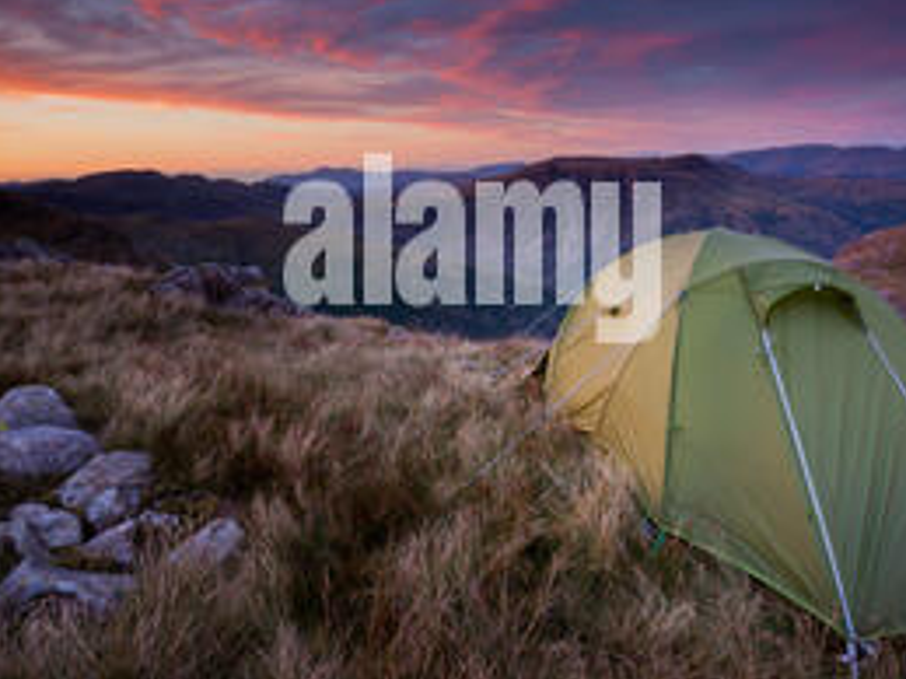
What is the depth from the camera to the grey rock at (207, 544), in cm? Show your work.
Opposite edges: (173, 561), (236, 520)
Physical size parallel to the image plane ≈ 39.2 cm
Size in pixels = √((236 − 173)² + (561 − 520)²) = 75 px
Focal length ≈ 560 px
Distance from the camera = focal length × physical size ÷ size in pixels = 560 × 39.2 ÷ 75 = 292.7 cm
